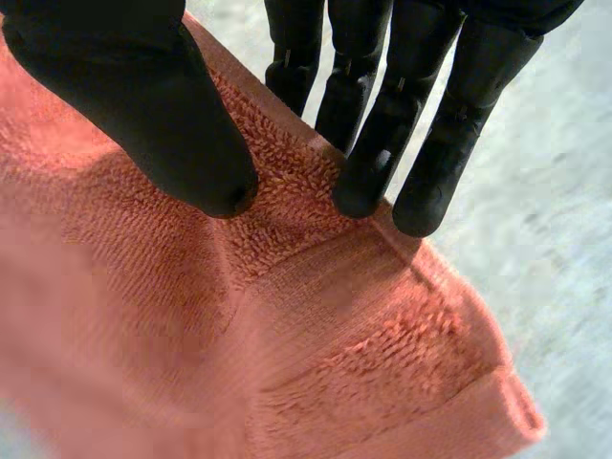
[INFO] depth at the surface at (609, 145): 27 cm
